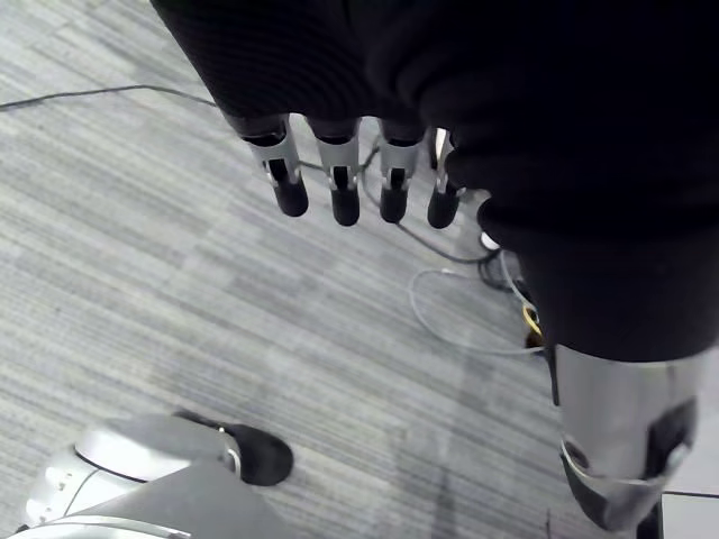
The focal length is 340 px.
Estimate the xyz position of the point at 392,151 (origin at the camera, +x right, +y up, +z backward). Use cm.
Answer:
(1.1, 6.1, -15.8)

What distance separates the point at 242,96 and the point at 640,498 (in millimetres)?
190

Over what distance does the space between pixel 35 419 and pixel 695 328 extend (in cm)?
64.1

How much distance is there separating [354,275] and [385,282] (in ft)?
0.23

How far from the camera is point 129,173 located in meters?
0.61

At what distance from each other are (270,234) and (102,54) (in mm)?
516

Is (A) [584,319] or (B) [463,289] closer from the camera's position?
(A) [584,319]

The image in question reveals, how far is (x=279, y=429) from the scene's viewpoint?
520mm

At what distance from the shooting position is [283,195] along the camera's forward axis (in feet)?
0.58

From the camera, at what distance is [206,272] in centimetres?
58.3

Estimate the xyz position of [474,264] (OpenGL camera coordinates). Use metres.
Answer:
(0.255, 0.037, -0.816)

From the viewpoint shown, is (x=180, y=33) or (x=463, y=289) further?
(x=463, y=289)

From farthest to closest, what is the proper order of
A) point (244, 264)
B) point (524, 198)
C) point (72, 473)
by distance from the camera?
point (244, 264)
point (72, 473)
point (524, 198)

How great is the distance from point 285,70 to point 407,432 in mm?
600

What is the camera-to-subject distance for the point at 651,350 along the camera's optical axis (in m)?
0.08

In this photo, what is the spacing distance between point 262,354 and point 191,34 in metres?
0.53

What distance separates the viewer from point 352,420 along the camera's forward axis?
0.56 meters

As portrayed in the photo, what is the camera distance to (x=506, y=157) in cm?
6.0

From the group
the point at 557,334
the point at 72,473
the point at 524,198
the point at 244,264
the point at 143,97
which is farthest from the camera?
the point at 143,97

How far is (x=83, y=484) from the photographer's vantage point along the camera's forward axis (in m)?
0.23

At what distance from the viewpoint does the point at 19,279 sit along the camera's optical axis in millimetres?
480

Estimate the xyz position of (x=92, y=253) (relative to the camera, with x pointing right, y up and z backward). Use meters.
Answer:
(-0.443, 0.042, -0.531)

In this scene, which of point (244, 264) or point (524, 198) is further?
point (244, 264)
